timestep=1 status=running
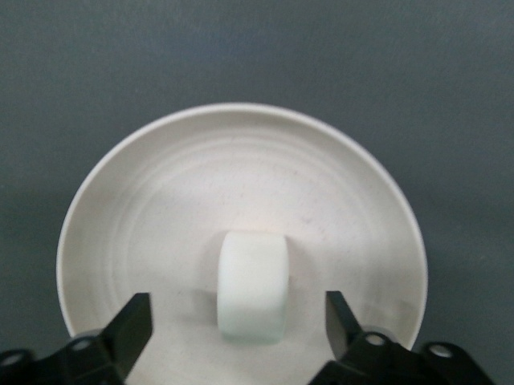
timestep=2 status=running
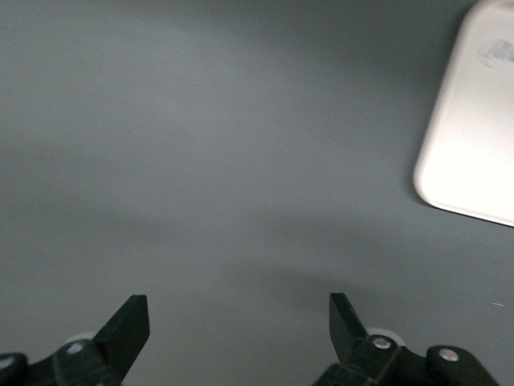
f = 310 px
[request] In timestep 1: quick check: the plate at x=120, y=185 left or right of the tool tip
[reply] left
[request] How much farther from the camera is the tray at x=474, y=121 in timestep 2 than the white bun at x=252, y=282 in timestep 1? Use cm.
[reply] 16.4 cm
